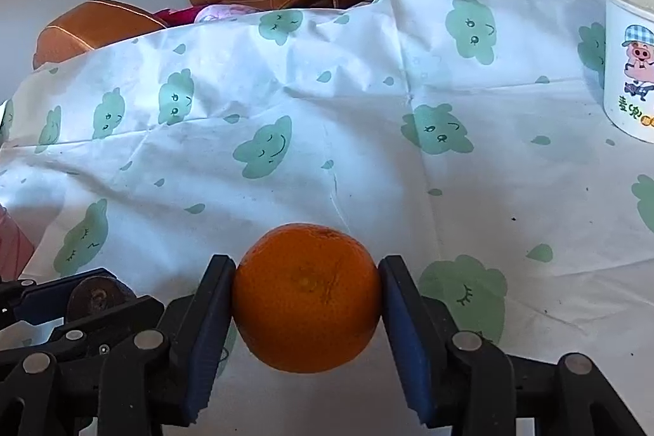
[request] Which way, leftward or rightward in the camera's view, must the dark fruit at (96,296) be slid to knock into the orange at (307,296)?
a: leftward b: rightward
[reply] b
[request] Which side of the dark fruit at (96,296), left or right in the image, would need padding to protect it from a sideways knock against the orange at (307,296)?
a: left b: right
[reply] b
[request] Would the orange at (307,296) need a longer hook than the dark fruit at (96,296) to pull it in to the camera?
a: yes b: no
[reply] b
